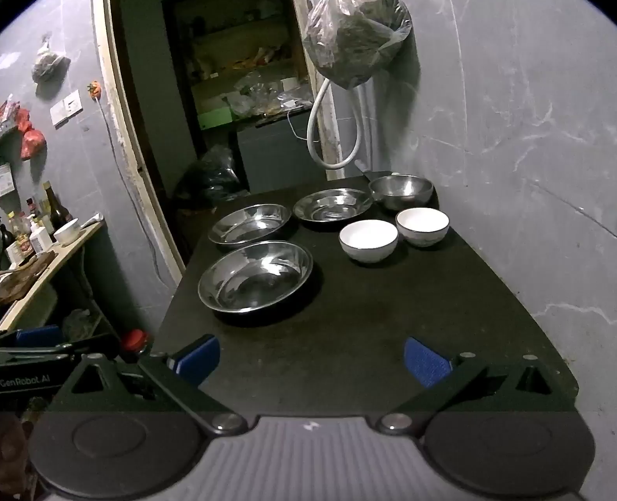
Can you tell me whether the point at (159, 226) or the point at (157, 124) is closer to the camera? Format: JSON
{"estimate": "point at (159, 226)"}
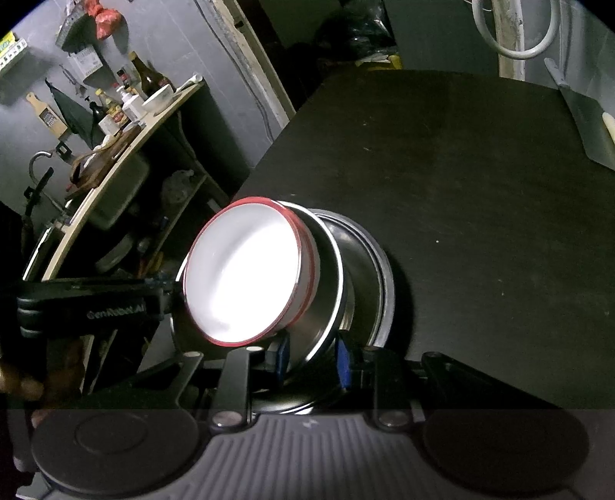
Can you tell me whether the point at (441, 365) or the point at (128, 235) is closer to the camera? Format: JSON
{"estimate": "point at (441, 365)"}
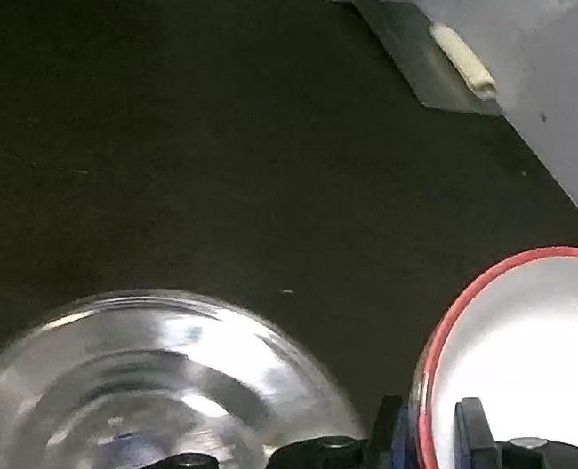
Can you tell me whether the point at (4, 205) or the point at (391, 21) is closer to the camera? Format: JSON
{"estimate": "point at (4, 205)"}
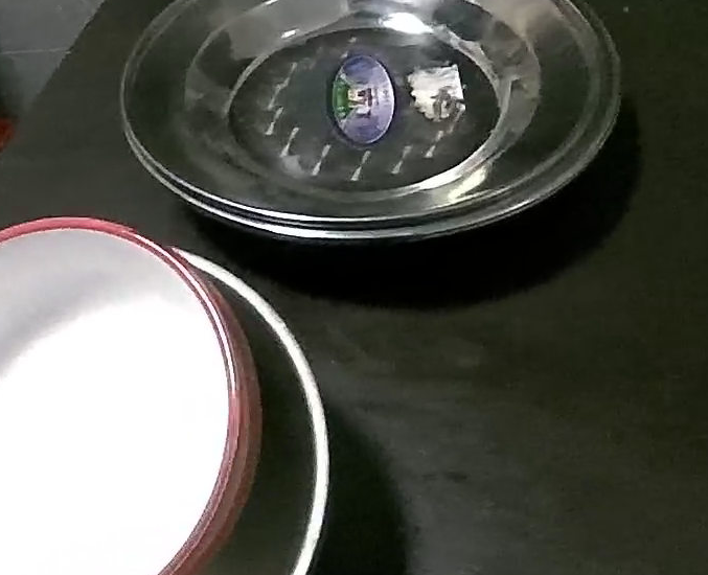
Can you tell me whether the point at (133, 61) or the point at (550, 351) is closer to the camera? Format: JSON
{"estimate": "point at (550, 351)"}
